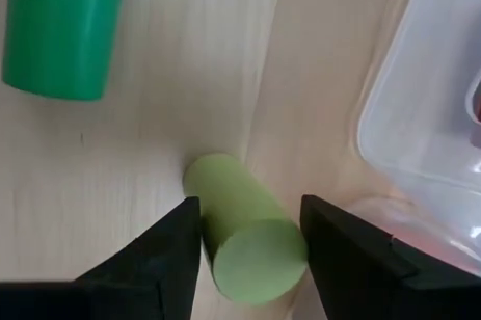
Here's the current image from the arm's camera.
(1) Width across the lime cylinder at column 244, row 228, please. Answer in cm.
Solution: 2.4 cm
(2) Work out how far the lime cylinder at column 244, row 228 is from the camera's viewpoint. Answer in cm.
Solution: 9.1 cm
(3) The dark green cylinder at column 61, row 30 is how far from the camera in cm?
Solution: 9.5 cm
